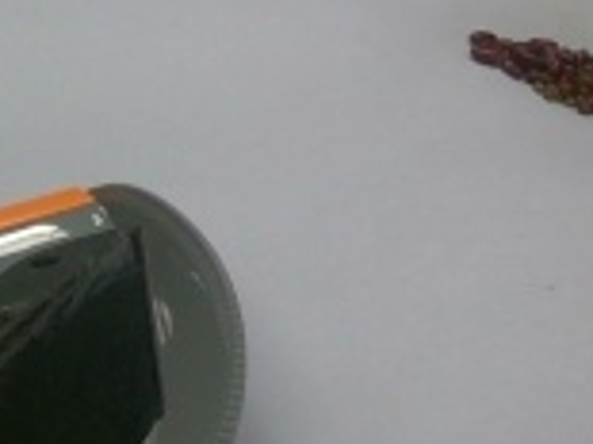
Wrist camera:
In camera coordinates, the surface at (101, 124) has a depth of 318 millimeters.
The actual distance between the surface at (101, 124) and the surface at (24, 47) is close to 65 millimeters.
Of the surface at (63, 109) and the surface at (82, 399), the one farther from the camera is the surface at (63, 109).
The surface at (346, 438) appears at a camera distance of 208 millimeters.
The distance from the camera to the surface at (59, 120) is 317 millimeters.
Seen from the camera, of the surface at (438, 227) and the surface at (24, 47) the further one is the surface at (24, 47).
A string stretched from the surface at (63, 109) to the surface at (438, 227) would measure 143 millimeters.
